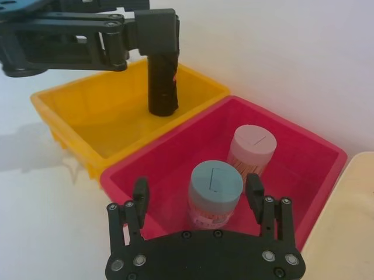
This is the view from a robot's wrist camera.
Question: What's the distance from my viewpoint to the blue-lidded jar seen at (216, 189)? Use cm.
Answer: About 20.6 cm.

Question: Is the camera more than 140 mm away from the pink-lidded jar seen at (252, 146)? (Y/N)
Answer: Y.

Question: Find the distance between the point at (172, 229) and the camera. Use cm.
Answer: About 26.5 cm.

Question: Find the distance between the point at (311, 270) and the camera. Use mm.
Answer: About 242 mm.

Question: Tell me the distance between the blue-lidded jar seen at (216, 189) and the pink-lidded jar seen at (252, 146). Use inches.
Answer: About 3.0 in.

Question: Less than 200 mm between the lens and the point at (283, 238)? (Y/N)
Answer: Y.

